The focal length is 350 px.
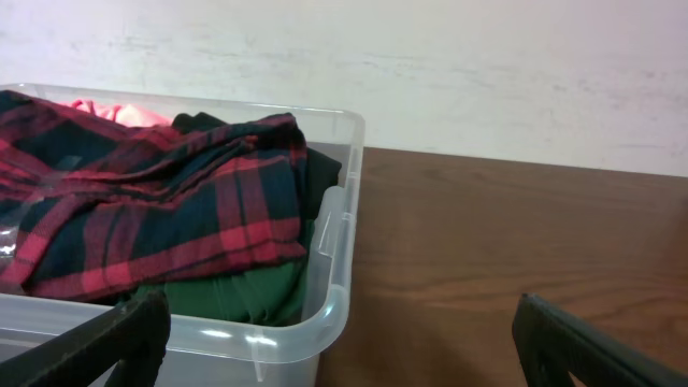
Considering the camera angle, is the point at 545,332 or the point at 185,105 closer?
the point at 545,332

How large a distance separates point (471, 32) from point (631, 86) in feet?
0.86

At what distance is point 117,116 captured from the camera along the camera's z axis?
33.4cm

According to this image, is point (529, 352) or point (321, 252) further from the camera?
point (321, 252)

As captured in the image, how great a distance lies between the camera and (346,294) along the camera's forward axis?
14.8 cm

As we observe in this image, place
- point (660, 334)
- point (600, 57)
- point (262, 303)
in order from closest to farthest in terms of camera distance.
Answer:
point (262, 303) < point (660, 334) < point (600, 57)

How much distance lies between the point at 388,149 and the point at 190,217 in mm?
461

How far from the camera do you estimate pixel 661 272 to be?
0.38 meters

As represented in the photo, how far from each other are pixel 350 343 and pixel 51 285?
0.20 m

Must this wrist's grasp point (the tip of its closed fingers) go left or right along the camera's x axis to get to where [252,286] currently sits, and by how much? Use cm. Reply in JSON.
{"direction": "left", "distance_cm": 5.2}

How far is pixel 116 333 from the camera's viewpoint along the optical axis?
7.7cm

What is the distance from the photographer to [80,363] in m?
0.07

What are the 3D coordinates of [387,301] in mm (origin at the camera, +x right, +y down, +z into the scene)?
(43, 101, 321)

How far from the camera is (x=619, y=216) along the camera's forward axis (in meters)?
0.47

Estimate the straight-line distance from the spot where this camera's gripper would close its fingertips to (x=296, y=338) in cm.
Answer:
4.9

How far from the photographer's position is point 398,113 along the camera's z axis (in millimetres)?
588

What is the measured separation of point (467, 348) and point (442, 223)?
0.587 feet

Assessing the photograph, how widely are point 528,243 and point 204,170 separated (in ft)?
1.20

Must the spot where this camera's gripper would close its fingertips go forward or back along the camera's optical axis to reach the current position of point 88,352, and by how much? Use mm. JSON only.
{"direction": "back", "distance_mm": 26}

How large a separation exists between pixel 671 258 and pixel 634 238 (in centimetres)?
3.9

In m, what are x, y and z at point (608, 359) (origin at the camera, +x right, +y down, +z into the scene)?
(0.049, 0.030, 0.063)

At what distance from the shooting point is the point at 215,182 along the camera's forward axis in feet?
0.72

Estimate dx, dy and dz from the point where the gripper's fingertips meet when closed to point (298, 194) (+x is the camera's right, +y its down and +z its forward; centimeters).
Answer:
(-2.7, -3.4, 12.7)

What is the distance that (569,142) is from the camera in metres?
0.58

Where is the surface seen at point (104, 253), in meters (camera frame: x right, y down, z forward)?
(-0.128, 0.033, 0.188)

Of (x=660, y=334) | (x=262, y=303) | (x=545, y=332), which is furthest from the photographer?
(x=660, y=334)
